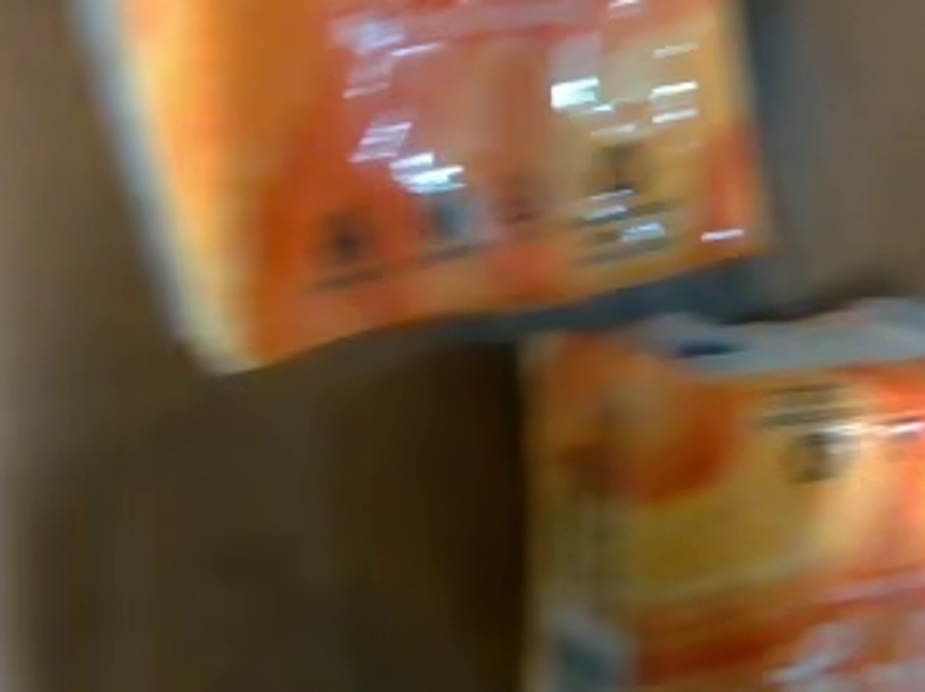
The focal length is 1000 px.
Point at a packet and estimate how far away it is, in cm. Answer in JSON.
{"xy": [427, 81], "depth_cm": 7.5}
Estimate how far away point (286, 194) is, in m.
0.072
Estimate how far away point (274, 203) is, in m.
0.072
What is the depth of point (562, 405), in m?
0.096
